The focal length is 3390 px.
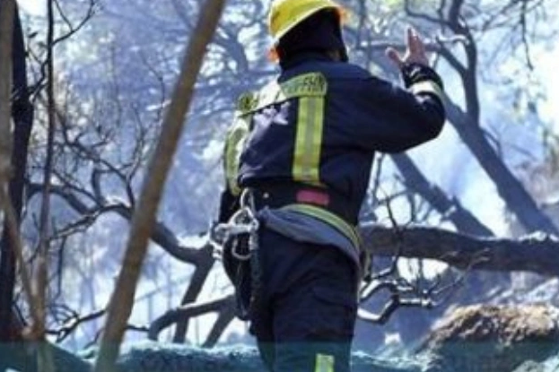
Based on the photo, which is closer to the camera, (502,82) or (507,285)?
(507,285)

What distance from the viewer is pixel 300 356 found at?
975 cm

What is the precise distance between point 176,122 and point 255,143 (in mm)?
7881

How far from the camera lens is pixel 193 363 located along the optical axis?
55.0ft

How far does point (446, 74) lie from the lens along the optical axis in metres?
53.4

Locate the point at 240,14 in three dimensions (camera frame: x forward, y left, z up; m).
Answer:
(45.28, 0.53, 2.29)

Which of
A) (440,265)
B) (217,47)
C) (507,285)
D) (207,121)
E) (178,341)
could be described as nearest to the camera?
(178,341)

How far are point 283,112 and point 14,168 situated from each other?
90 cm

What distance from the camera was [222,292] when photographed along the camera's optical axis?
72.2ft

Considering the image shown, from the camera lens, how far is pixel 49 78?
11.8ft

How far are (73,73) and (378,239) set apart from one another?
26.0 metres

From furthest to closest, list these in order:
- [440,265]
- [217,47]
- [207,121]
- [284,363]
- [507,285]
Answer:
[207,121] → [217,47] → [507,285] → [440,265] → [284,363]

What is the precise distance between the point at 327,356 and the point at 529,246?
12.7 metres

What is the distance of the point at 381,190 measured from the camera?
34604 millimetres

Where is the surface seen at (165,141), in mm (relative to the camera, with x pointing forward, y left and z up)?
(2523, 85, 33)

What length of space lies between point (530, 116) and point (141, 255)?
69.3 metres

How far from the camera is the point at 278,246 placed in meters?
10.1

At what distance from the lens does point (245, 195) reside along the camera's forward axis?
10.6 meters

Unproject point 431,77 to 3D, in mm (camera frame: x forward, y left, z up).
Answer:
(10679, -477, 341)

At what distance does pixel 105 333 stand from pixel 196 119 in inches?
1799

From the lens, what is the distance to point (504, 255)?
22.1 metres

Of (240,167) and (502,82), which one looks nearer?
(240,167)

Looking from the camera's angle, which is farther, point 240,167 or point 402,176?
point 402,176
